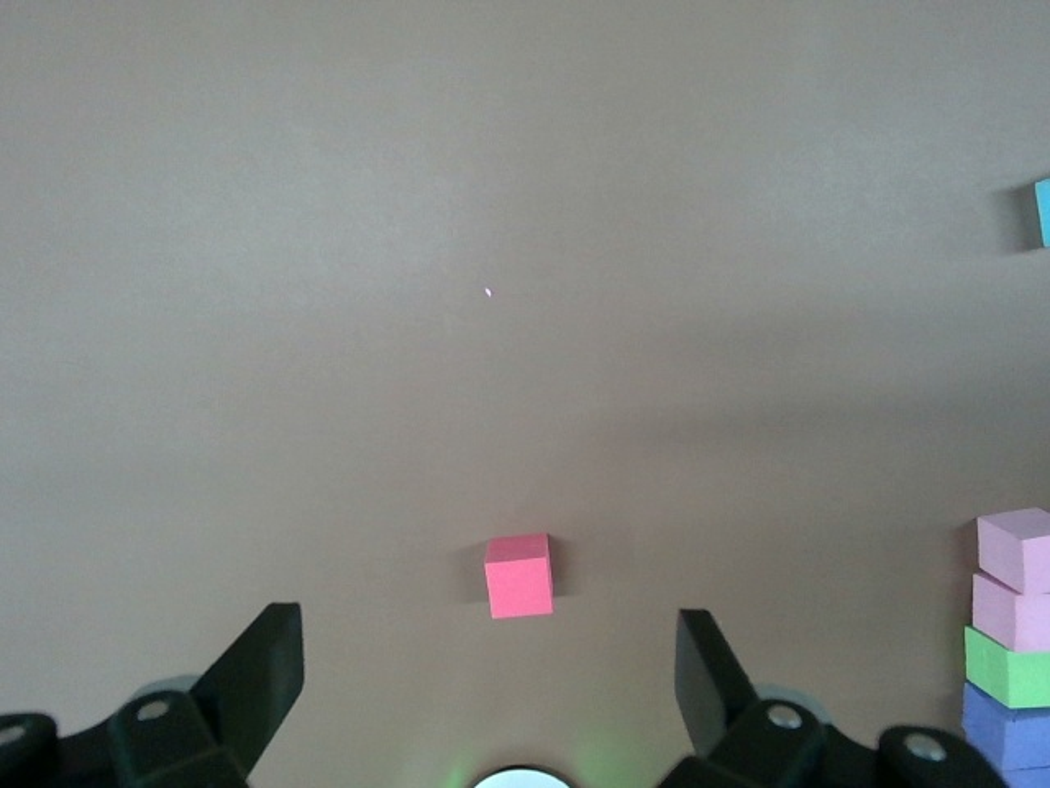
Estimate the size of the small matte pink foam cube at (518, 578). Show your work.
Physical span: about 7.9 cm
Edge pixels: (515, 535), (522, 615)
Apparent span = sqrt((522 - 515)^2 + (615 - 535)^2) = 80 px
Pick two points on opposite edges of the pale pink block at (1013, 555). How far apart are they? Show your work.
Physical span: about 7.9 cm
Edge pixels: (1013, 511), (1013, 588)
Apparent span = 588 - 511 = 77 px
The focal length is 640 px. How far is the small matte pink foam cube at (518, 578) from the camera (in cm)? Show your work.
Distance = focal length * physical span / apparent span = 640 * 7.9 / 80 = 63.2 cm
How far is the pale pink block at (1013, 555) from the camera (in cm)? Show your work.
Distance = focal length * physical span / apparent span = 640 * 7.9 / 77 = 65.7 cm
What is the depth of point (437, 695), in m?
0.706
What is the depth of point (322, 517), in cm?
66.3
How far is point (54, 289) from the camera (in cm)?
61.6
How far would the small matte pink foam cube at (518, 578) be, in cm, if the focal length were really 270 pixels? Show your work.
Distance = focal length * physical span / apparent span = 270 * 7.9 / 80 = 26.7 cm
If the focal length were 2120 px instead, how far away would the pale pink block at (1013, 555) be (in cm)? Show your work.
Distance = focal length * physical span / apparent span = 2120 * 7.9 / 77 = 217.5 cm
